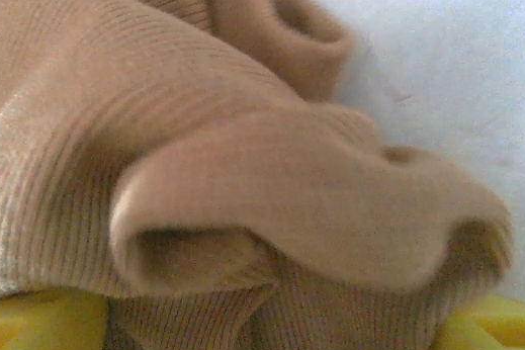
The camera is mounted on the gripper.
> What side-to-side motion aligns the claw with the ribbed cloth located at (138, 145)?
left by 0.017 m
